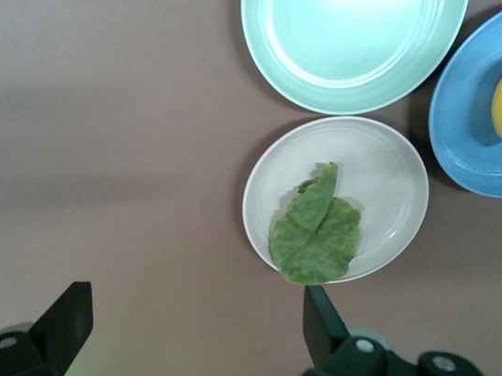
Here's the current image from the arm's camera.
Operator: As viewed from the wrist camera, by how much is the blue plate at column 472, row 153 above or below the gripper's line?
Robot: up by 5.7 cm
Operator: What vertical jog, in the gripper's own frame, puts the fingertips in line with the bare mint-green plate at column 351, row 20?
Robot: up by 18.4 cm
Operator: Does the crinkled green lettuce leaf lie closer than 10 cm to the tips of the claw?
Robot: nope
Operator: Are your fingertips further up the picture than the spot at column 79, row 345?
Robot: yep
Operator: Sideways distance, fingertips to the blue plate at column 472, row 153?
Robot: right by 27.7 cm
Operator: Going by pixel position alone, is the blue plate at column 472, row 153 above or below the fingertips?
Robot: above
